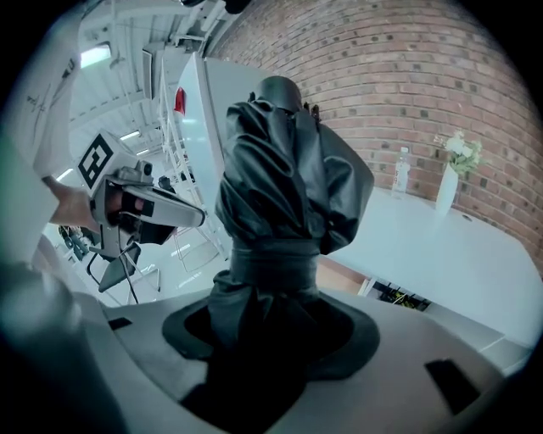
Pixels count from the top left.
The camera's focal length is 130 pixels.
### Depth of the surface at (192, 132) from the viewer? Tell me briefly.
55.9cm.

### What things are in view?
Folded black umbrella, white table, bottle, vase with flowers, brick wall, handheld device

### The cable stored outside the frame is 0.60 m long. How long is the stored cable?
The stored cable is 0.60 m long.

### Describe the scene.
A bundled black item that looks like a folded umbrella is upright in the foreground. Behind it, a white table against a brick wall holds a clear bottle and a white vase of flowers. On the left, a hand holds a device with a black and white square marker, in a bright room.

### Could you tell me how far apart the umbrella at (284, 182) and the surface at (192, 132) really are? Tell me briefly.
Around 79.3cm, point to point.

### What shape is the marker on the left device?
Square

### Depth reading at the surface at (256, 193)? Tell me briefly.
Looks like 8.8cm.

